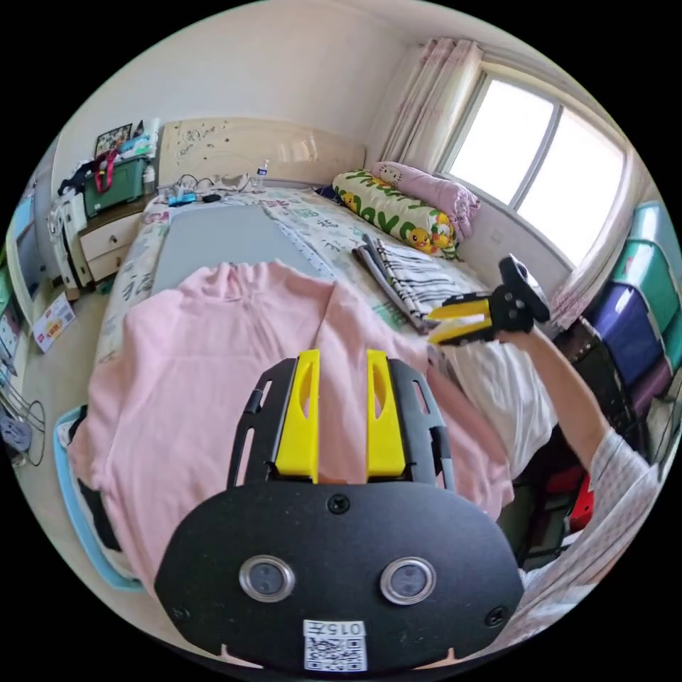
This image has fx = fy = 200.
Q: what's the real distance the bed at 321,226 to the point at 421,229
[A] 61.1 cm
[B] 30.6 cm
A: [A] 61.1 cm
Q: i need the depth for the bed at 321,226
[A] 91.5 cm
[B] 161.1 cm
A: [A] 91.5 cm
Q: The point at 324,315 vs the point at 225,191, which is nearer the lens?
[A] the point at 324,315
[B] the point at 225,191
A: [A] the point at 324,315
